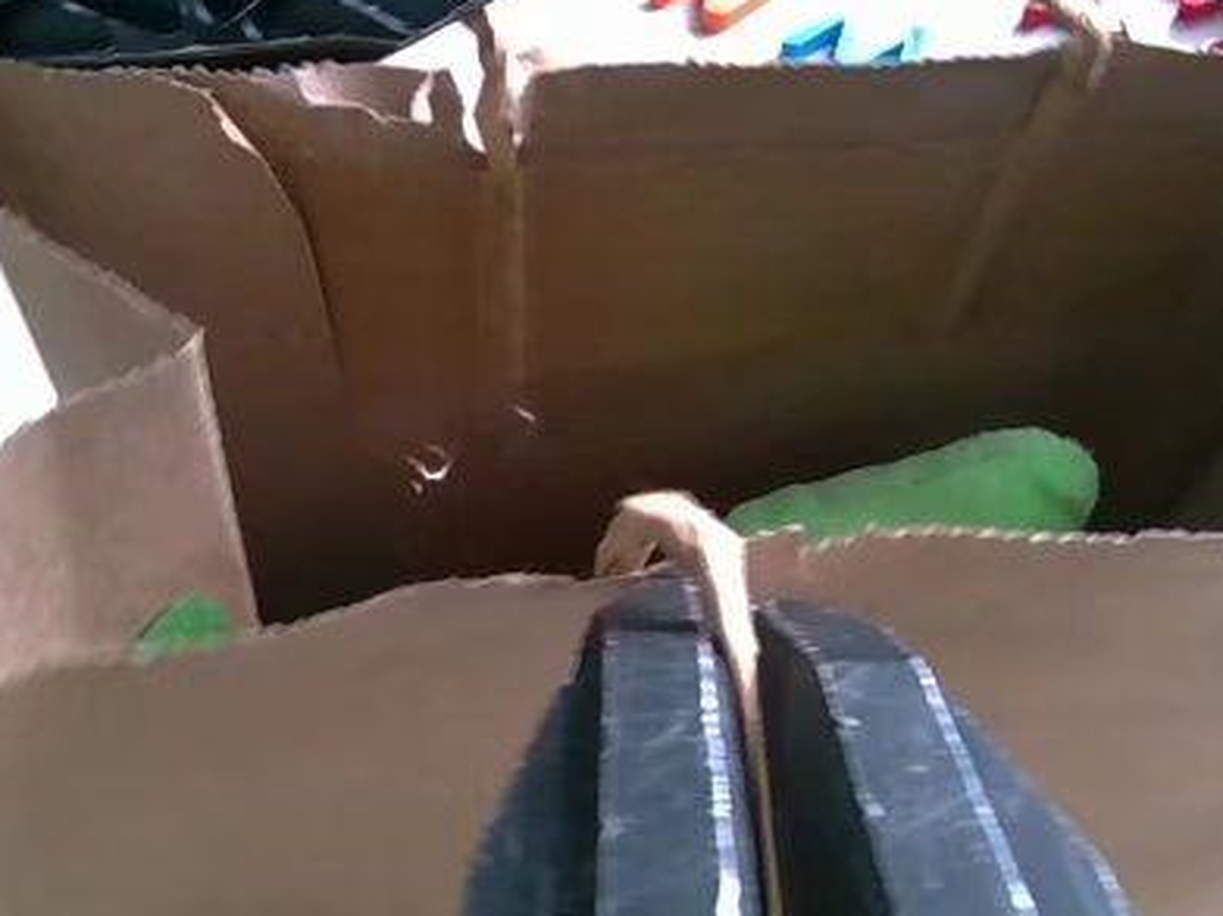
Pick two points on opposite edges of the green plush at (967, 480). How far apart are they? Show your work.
Actual size ≈ 5.5 cm
Opposite edges: (788, 485), (1098, 477)
Size in pixels = √((1098 - 788)² + (485 - 477)²) = 310 px
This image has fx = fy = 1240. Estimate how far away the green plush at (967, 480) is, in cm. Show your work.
Depth = focal length · actual size / size in pixels = 1240 · 5.5 / 310 = 22.0 cm
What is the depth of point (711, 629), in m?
0.08
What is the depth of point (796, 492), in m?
0.23
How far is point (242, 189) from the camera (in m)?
0.16
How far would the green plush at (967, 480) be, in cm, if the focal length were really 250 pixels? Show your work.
Depth = focal length · actual size / size in pixels = 250 · 5.5 / 310 = 4.4 cm
